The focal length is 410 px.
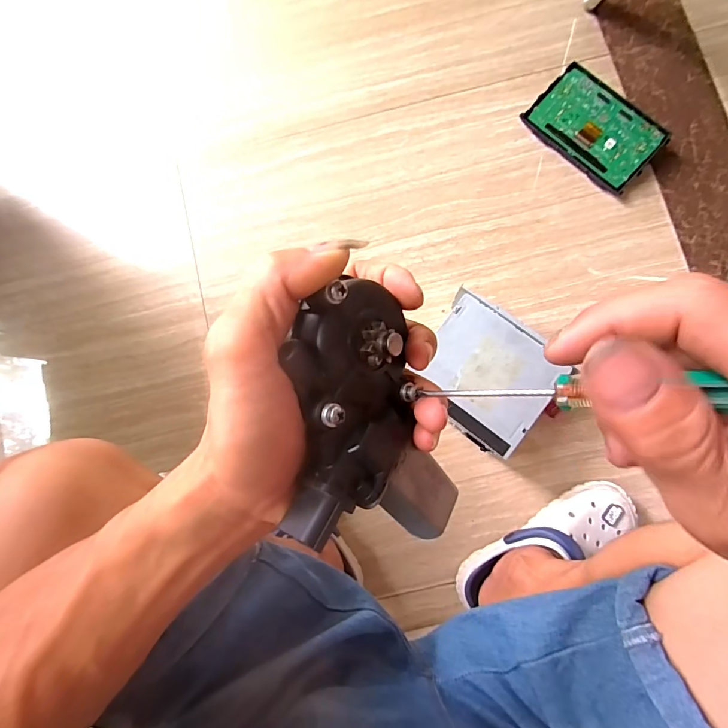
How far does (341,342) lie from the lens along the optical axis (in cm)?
17.1

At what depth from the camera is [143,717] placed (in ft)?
0.88

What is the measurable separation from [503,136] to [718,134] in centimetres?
33.2

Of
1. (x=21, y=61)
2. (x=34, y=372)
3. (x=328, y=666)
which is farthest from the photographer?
(x=34, y=372)

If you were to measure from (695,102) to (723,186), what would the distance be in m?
0.15

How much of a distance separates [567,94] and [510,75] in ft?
0.35

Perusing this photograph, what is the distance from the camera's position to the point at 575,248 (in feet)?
2.15

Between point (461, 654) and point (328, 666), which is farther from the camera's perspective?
point (461, 654)

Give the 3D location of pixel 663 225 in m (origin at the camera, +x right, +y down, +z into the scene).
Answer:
(0.474, -0.220, 0.649)

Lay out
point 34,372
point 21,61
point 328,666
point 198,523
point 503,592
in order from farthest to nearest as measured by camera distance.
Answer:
point 34,372, point 21,61, point 503,592, point 328,666, point 198,523

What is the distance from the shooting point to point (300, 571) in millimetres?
355

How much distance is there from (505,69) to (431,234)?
0.32m

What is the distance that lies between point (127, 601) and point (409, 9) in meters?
0.93

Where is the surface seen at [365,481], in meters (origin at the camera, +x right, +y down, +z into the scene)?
(0.001, 0.051, 0.180)

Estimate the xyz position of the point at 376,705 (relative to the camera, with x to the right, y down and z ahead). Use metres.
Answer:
(0.011, 0.282, 0.338)

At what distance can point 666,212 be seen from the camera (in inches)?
25.62

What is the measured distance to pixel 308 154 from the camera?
2.342 feet

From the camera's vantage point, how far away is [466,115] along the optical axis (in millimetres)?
699

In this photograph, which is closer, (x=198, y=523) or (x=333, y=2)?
(x=198, y=523)

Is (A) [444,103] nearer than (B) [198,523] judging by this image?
No

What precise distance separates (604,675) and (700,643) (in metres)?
0.08

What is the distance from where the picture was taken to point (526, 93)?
69.0 centimetres

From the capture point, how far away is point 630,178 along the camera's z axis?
649 mm
